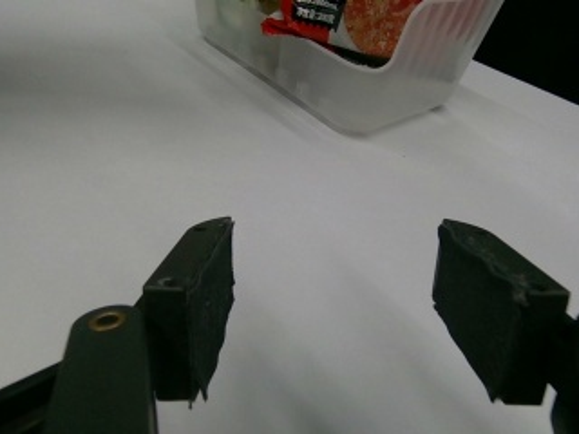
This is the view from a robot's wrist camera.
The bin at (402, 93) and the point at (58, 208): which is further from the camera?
bin at (402, 93)
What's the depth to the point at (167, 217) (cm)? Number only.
19.8
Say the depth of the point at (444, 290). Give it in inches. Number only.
3.8
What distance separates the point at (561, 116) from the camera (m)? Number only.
0.357
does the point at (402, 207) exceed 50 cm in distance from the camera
no
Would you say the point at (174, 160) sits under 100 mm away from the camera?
no
